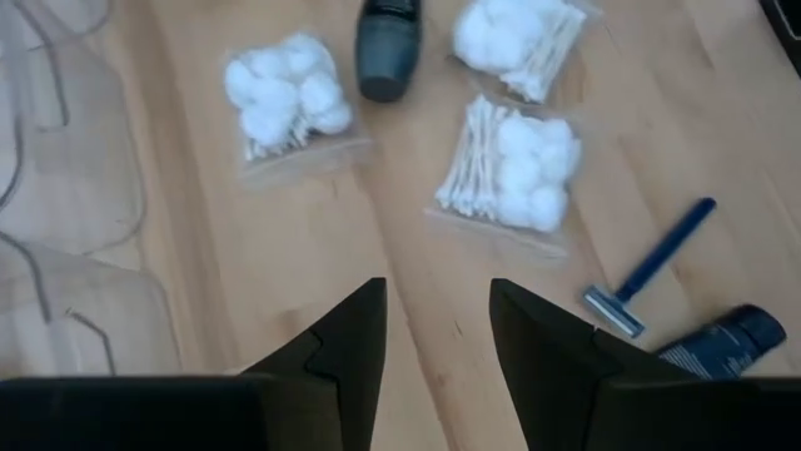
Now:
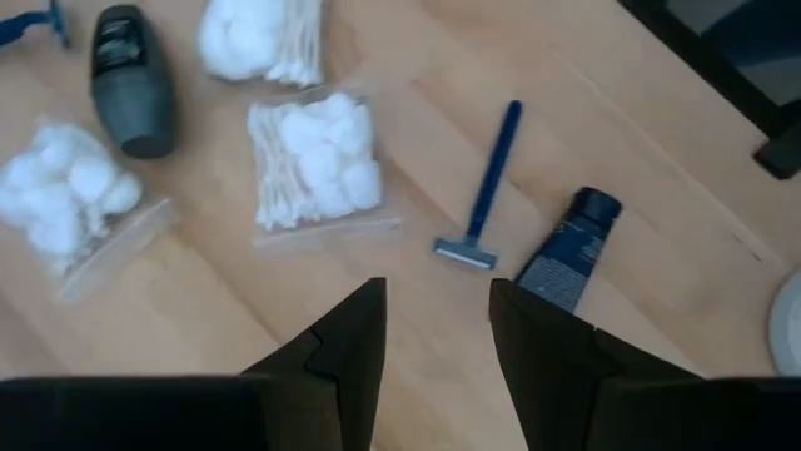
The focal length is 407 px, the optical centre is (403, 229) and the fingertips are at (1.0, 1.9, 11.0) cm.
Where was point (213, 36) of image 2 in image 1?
[475, 23]
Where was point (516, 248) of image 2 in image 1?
[658, 328]
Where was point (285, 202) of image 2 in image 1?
[473, 190]
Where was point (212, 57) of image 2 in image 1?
[465, 40]
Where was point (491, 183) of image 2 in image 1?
[658, 260]
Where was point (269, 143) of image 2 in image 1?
[482, 133]
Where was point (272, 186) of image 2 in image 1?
[466, 170]
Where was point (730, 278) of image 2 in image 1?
out of view
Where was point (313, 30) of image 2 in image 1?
[559, 57]
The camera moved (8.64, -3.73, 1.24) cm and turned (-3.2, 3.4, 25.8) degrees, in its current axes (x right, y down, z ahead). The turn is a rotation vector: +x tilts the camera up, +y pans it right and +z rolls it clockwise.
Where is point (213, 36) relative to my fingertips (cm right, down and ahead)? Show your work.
Same point in image 1: (475, 23)
Lens distortion: small
Without the rotation = (475, 23) rotated by (3.2, -3.4, -25.8) degrees = (349, -11)
Parallax in x = 349 − 213 = 136 px
Pixels from centre = 349 − 403 = -54 px
Depth = (focal length × move right − pixels from centre × move ahead) / parallax = (407 × 8.64 − (-54) × 1.24) / 136 = (3516.48 − (-66.96)) / 136 = 3583.44 / 136 = 26.3 cm
Right of the camera ≈ -12.5 cm
Down from the camera ≈ -12.6 cm
Offset = (right, down, depth) − fingertips = (-12.5, -12.6, 26.3) − (1.0, 1.9, 11.0) = (-13.5, -14.5, 15.3) cm
Would closing now pinch that exact spot? no
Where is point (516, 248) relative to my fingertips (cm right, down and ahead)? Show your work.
Same point in image 1: (658, 328)
Lens distortion: small
Without the rotation = (658, 328) rotated by (3.2, -3.4, -25.8) degrees = (637, 192)
Parallax in x = 637 − 516 = 121 px
Pixels from centre = 637 − 403 = 234 px
Depth = (focal length × move right − pixels from centre × move ahead) / parallax = (407 × 8.64 − 234 × 1.24) / 121 = (3516.48 − 290.16) / 121 = 3226.32 / 121 = 26.7 cm
Right of the camera = (x − centre x) × depth / focal length = (516 − 403) × 26.7 / 407 = 7.4 cm
Down from the camera = (y − centre y) × depth / focal length = (248 − 229) × 26.7 / 407 = 1.2 cm
Offset = (right, down, depth) − fingertips = (7.4, 1.2, 26.7) − (1.0, 1.9, 11.0) = (6.4, -0.7, 15.7) cm
Would closing now pinch that exact spot? no
